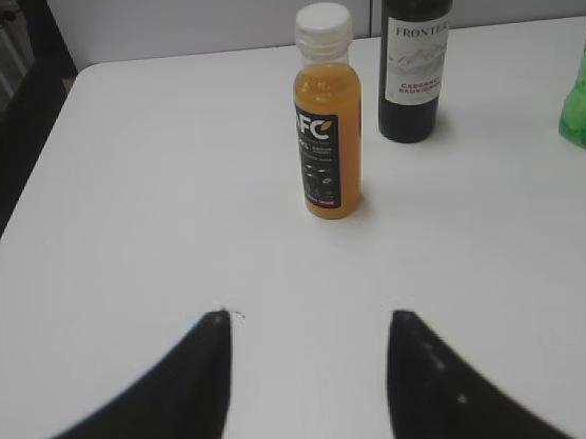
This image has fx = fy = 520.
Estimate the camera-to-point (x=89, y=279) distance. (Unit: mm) About 447 mm from the camera.
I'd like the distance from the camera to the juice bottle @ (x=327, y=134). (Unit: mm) That's 399 mm.
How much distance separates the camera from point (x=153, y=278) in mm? The camera is 443 mm from point (x=153, y=278).
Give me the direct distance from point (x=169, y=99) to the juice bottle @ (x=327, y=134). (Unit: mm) Just about 303 mm.
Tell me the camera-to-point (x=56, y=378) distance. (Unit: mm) Maybe 385 mm.
